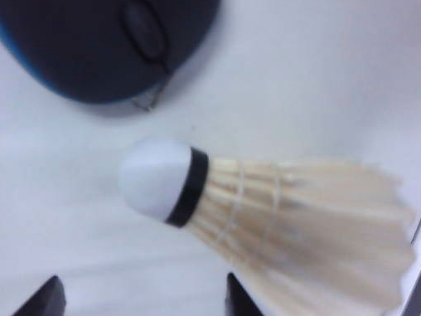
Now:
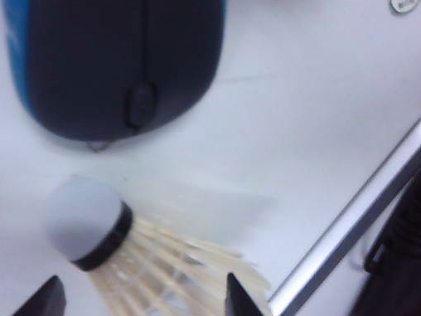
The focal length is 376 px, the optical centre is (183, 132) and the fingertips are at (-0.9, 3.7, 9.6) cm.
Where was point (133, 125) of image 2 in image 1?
[152, 59]
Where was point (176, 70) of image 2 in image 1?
out of view
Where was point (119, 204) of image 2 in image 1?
[189, 151]
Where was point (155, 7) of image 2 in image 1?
out of view
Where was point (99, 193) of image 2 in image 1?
[163, 148]
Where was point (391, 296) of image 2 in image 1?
out of view
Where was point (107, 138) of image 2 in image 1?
[144, 89]
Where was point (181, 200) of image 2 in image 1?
[262, 128]
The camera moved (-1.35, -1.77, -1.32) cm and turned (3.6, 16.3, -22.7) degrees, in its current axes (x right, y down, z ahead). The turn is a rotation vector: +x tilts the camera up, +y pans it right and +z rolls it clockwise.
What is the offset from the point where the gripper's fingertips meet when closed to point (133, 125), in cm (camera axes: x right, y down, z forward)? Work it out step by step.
Match in image 1: (152, 59)
Lens distortion: small
With the camera's turn undone = (152, 59) rotated by (-3.6, -16.3, 22.7) degrees = (71, 51)
Shift in y = 51 - 125 = -74 px
Pixels from centre = 51 - 132 = -81 px
Depth = (focal length * move down - pixels from centre * move ahead) / shift = (376 * (-1.77) - (-81) * (-1.32)) / (-74) = (-665.52 - 106.92) / (-74) = -772.44 / (-74) = 10.4 cm
Right of the camera = (x - centre x) * depth / focal length = (133 - 183) * 10.4 / 376 = -1.4 cm
Down from the camera = (y - centre y) * depth / focal length = (125 - 132) * 10.4 / 376 = -0.2 cm
From the fingertips = (right, down, depth) - fingertips = (-1.4, -0.2, 10.4) - (-0.9, 3.7, 9.6) = (-0.5, -3.9, 0.8) cm
Would closing now pinch that exact spot? no
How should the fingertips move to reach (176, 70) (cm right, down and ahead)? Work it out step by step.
Match in image 1: out of view, so can't triangulate
Depth ≈ 10.0 cm
Right of the camera = (x - centre x) * depth / focal length = (176 - 183) * 10.0 / 376 = -0.2 cm
Down from the camera = (y - centre y) * depth / focal length = (70 - 132) * 10.0 / 376 = -1.6 cm
From the fingertips = (right, down, depth) - fingertips = (-0.2, -1.6, 10.0) - (-0.9, 3.7, 9.6) = (0.7, -5.3, 0.4) cm
Would closing now pinch that exact spot? no
